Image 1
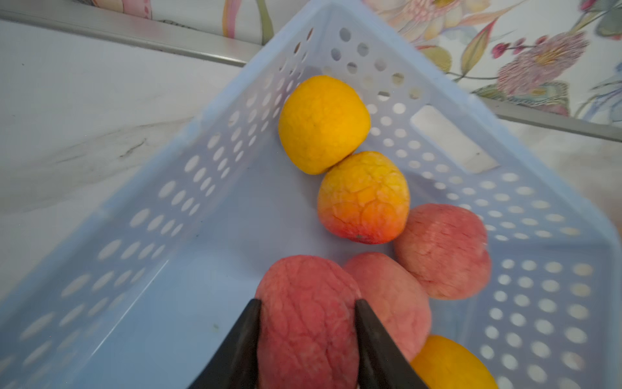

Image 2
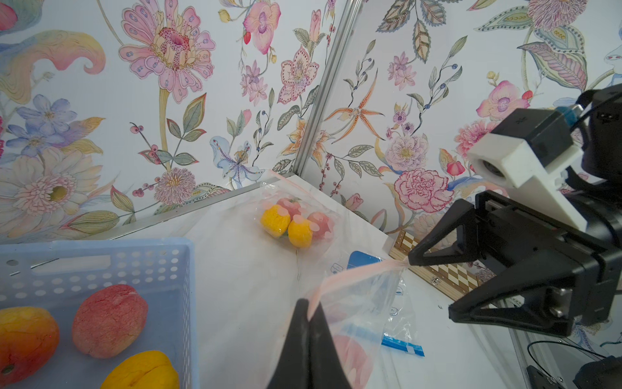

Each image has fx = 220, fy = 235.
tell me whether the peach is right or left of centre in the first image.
right
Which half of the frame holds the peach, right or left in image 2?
left
